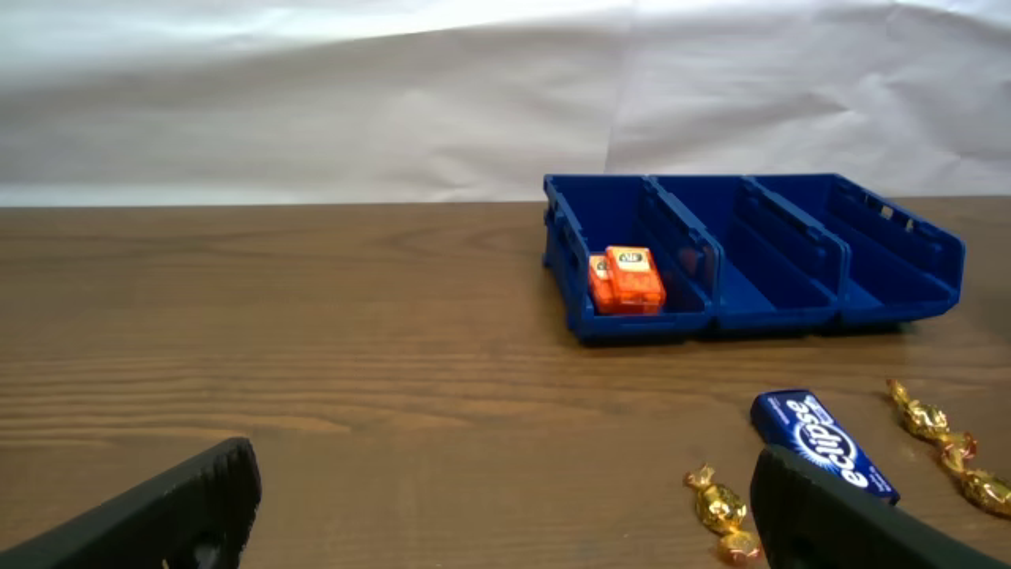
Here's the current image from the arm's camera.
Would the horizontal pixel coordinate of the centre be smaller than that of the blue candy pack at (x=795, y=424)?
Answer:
yes
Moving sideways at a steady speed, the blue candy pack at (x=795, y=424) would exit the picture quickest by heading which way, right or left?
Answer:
right
